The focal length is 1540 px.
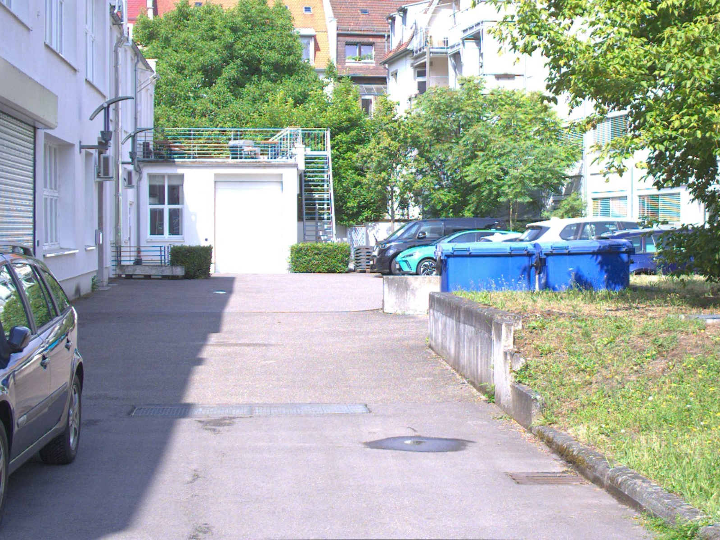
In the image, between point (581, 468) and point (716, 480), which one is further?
point (581, 468)

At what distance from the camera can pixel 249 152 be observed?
2620 inches

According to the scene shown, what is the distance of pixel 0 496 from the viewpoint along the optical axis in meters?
7.86

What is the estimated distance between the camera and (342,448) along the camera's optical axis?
39.0ft

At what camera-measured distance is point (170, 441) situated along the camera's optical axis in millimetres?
12002

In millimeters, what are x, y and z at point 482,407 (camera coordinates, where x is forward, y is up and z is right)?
(14361, -1270, 1137)

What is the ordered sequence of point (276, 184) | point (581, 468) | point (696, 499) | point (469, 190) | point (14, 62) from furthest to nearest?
point (469, 190)
point (276, 184)
point (14, 62)
point (581, 468)
point (696, 499)

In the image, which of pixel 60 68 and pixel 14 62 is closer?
pixel 14 62

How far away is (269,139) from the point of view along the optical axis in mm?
67683

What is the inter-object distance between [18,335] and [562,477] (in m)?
4.01

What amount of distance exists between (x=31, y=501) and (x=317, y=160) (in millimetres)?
47861

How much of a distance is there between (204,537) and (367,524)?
1.03 metres

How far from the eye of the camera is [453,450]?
11806 mm

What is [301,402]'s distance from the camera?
14.7 m

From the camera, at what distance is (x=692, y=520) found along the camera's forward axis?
8159mm

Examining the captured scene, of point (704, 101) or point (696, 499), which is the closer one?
point (696, 499)

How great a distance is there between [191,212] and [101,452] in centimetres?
4558

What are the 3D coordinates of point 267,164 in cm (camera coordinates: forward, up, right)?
(5584, 378, -334)

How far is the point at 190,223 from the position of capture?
185 feet

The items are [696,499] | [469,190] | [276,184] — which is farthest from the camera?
[469,190]

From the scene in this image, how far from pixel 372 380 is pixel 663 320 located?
333 centimetres

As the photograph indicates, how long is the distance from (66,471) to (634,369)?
5198 millimetres

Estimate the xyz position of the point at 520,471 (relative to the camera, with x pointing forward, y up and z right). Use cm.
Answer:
(1090, -142, 113)
